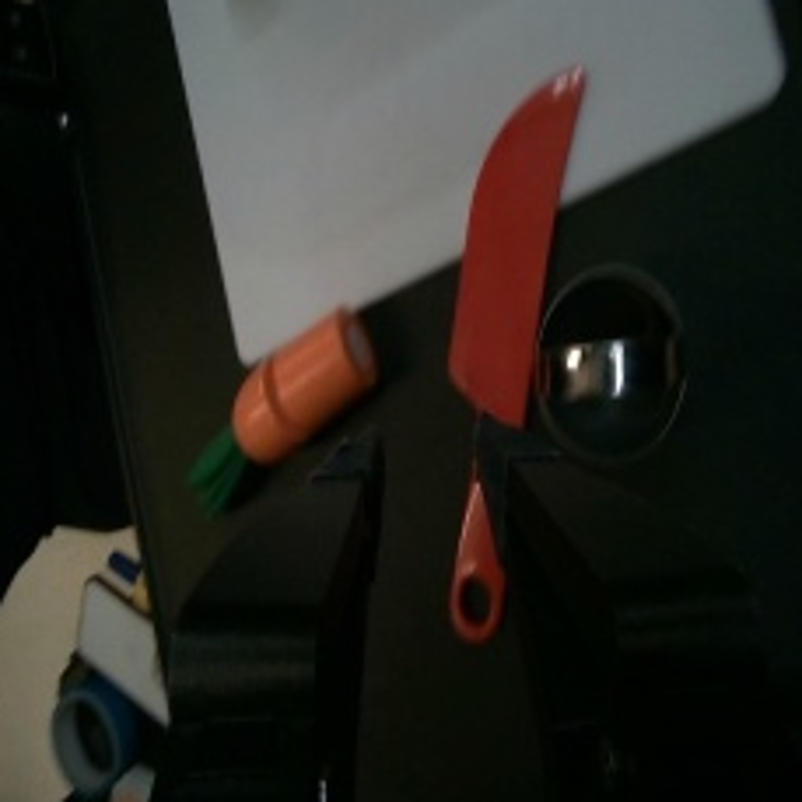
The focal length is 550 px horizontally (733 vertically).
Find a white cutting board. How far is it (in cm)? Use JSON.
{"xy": [348, 103], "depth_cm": 27.5}
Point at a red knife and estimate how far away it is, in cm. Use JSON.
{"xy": [516, 201], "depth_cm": 24.1}
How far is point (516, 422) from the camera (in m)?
0.25
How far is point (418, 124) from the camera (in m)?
0.26
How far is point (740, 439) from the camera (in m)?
0.21
